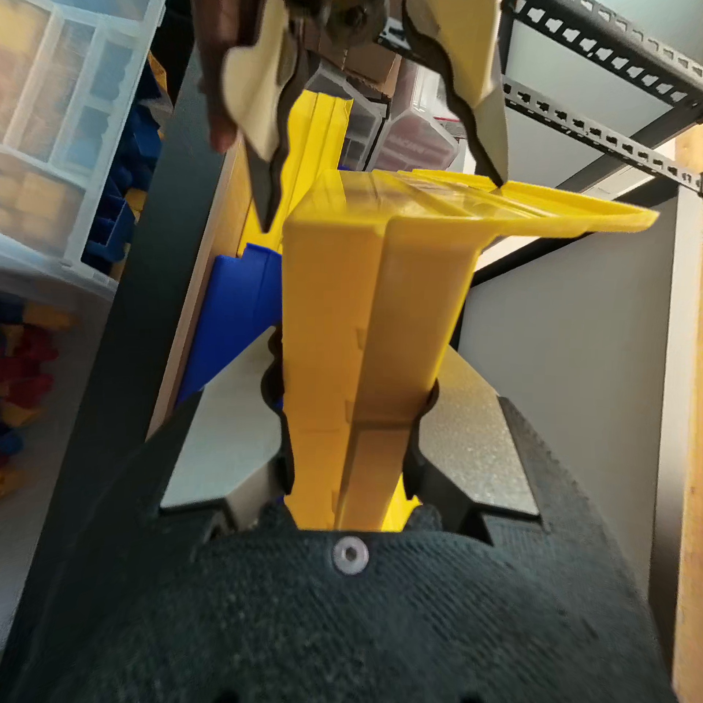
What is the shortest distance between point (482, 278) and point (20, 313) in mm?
1077

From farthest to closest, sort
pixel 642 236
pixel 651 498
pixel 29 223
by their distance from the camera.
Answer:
1. pixel 642 236
2. pixel 651 498
3. pixel 29 223

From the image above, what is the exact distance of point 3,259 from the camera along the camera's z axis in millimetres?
250

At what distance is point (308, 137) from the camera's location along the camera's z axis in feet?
1.365

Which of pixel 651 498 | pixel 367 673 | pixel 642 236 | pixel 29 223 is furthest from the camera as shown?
pixel 642 236

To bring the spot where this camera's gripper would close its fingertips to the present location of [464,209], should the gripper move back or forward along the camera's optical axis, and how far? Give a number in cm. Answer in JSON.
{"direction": "back", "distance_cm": 5.0}

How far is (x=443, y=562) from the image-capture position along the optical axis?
0.049m

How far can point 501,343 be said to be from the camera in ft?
2.660

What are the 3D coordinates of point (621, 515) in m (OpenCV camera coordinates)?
(0.411, 0.249, 0.448)

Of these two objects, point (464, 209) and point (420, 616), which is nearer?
point (420, 616)

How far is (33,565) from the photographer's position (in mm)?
228

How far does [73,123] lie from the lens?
0.285 m

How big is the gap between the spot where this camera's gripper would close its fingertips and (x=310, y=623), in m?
0.123

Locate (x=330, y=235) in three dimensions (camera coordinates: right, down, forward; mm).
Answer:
(-6, -32, 81)

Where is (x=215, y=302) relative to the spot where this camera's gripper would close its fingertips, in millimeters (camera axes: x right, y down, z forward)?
(-135, -35, 141)

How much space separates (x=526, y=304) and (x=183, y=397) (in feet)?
2.575

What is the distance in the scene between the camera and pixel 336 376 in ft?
0.324

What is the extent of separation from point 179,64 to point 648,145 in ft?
2.703

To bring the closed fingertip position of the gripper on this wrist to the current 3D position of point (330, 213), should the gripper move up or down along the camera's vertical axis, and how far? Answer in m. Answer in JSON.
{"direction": "up", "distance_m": 0.028}

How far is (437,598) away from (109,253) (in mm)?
440

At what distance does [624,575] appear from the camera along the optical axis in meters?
0.051

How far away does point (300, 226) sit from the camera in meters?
0.082

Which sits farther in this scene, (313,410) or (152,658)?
(313,410)

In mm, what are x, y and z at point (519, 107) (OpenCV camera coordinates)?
(225, -326, 394)

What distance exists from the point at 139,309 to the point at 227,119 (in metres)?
0.190

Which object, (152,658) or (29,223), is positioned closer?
(152,658)

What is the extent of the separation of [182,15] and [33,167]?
349 millimetres
